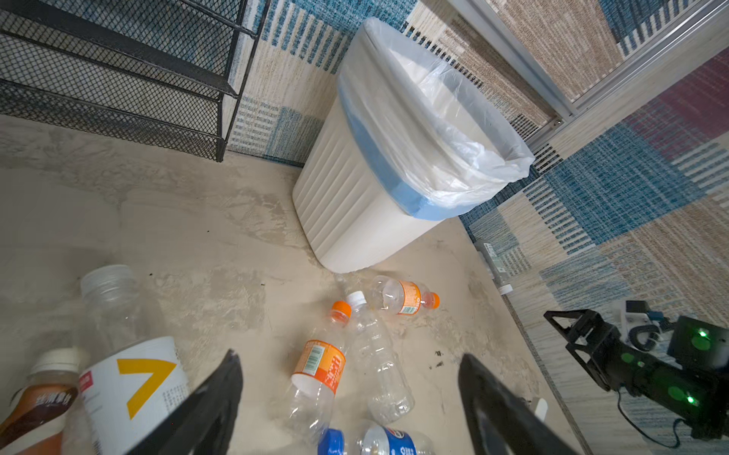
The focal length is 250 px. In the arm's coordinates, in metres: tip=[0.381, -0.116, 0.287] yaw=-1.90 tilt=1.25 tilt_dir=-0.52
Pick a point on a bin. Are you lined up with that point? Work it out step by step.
Bin: pixel (346, 212)
Spot straight below the gripper: (214, 433)
Offset right in the image: about 0.077 m
Offset up in the image: about 0.221 m
Image right, in the arm's axes = (cos(yaw), sin(yaw)) = (cos(-1.90), sin(-1.90)) = (-0.323, -0.946)
Image up, in the arm's axes = (-sin(yaw), cos(yaw)) = (0.946, -0.323)
Move = offset right * image right + offset up * image up = 0.077 * (-0.323, -0.946) + 0.221 * (0.946, -0.323) = (0.184, -0.144) m
Goal = tip + move = (0.381, -0.116) + (0.184, -0.144) = (0.565, -0.260) m
Distance to move = sqrt(0.184^2 + (-0.144)^2) = 0.234 m
Lined up (within 0.02 m)? 0.234 >= 0.02, so no
